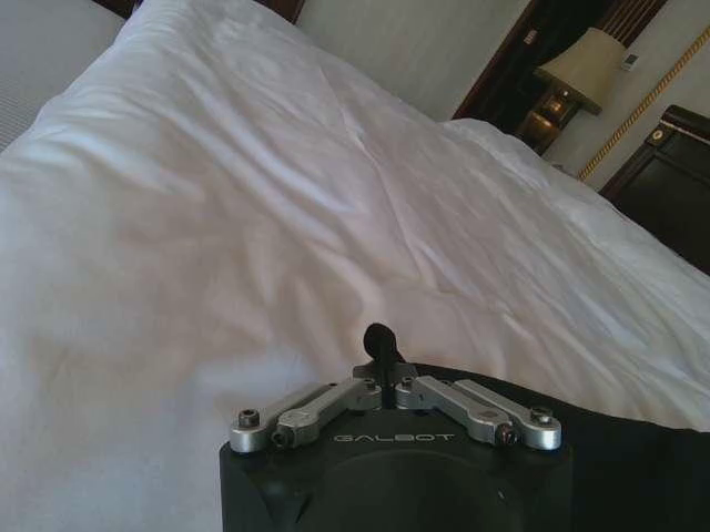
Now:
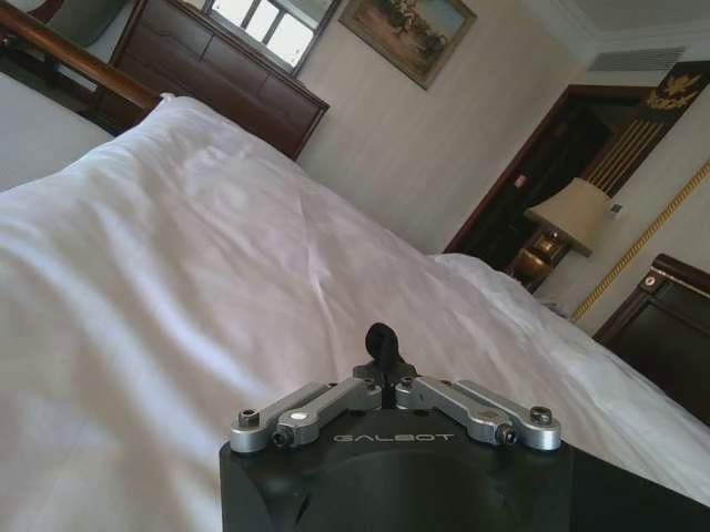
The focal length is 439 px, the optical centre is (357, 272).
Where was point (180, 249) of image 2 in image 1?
[249, 111]
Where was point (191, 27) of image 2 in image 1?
out of view
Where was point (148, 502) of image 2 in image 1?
[303, 253]
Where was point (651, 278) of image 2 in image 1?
[659, 132]
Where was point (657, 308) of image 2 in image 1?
[661, 162]
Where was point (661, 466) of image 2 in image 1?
[643, 286]
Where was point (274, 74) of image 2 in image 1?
out of view
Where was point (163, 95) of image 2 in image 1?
out of view
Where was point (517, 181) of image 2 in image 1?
[527, 37]
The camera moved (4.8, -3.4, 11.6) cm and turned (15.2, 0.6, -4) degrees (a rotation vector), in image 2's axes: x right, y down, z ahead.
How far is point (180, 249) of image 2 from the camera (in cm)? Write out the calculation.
In image 1: (249, 111)
Lens distortion: small
Without the rotation = (249, 111) rotated by (-15.2, -0.6, 4) degrees = (258, 227)
Disparity in x = 258 - 180 = 78 px
Pixels from centre = 258 - 357 = -99 px
Depth = (focal length * move right - pixels from centre * move ahead) / disparity = (439 * 4.8 - (-99) * 11.6) / 78 = (2107.2 - (-1148.4)) / 78 = 3255.6 / 78 = 41.7 cm
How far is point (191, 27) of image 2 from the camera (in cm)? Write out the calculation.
In image 1: out of view, so can't triangulate
Depth: about 240.5 cm
